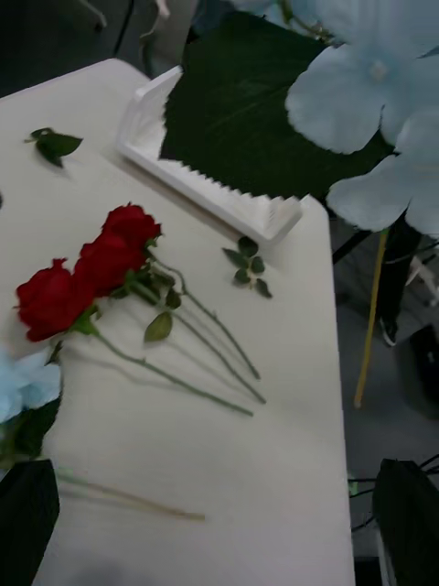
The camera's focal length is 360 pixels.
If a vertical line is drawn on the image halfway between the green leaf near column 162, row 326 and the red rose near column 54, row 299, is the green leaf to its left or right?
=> right
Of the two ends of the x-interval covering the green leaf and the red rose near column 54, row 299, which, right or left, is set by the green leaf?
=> right
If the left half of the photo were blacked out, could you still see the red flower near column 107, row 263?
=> no
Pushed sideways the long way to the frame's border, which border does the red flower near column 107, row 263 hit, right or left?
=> right
